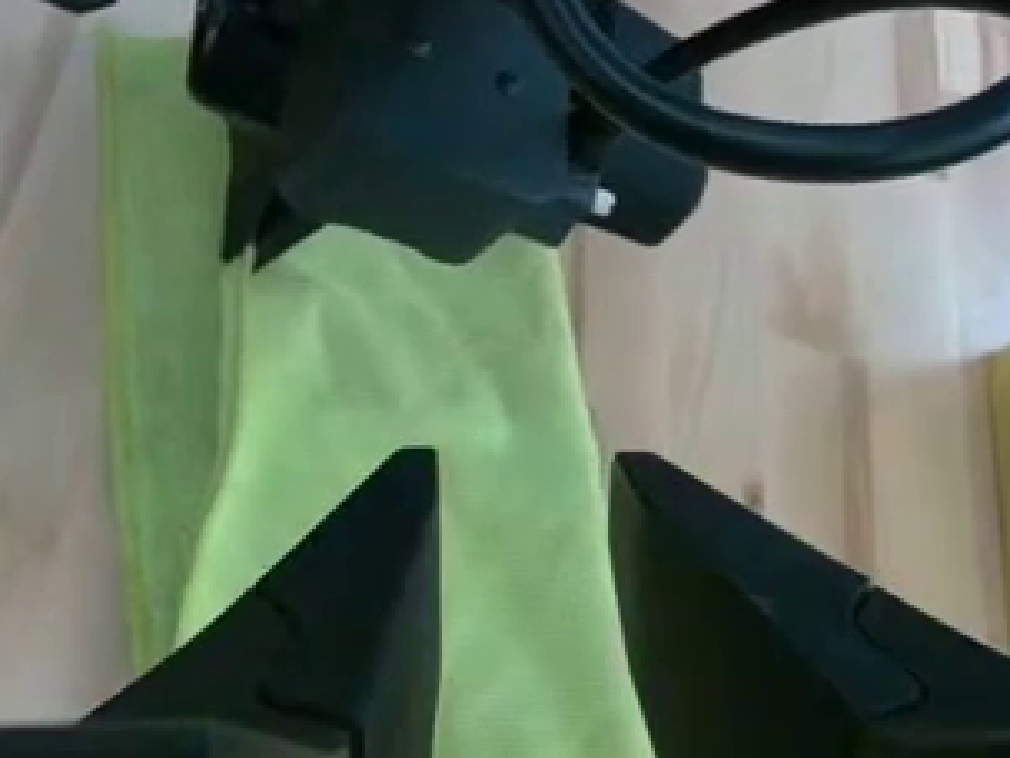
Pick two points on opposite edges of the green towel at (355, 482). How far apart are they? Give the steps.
Real size ≈ 14.9 cm
Edges: (123, 531), (588, 435)
Size in the image = √((588 - 123)² + (531 - 435)²) = 475 px
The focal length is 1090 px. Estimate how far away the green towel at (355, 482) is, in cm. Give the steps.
Depth = focal length × real size / size in the image = 1090 × 14.9 / 475 = 34.2 cm
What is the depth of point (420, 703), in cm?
8.4
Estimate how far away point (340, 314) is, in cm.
34.9
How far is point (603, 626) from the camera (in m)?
0.335
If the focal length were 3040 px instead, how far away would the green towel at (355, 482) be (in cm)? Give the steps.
Depth = focal length × real size / size in the image = 3040 × 14.9 / 475 = 95.4 cm
